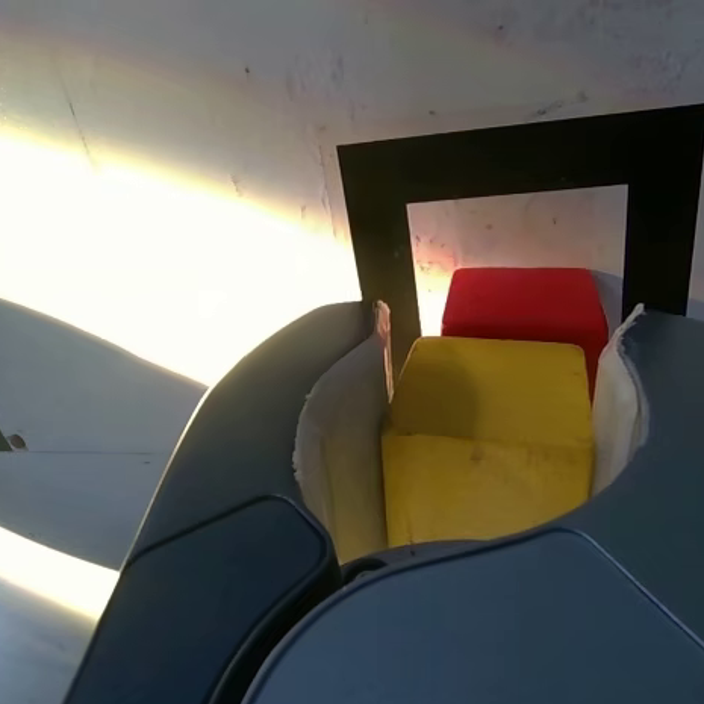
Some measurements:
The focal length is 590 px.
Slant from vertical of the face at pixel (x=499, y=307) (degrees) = 1°
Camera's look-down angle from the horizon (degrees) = 58°
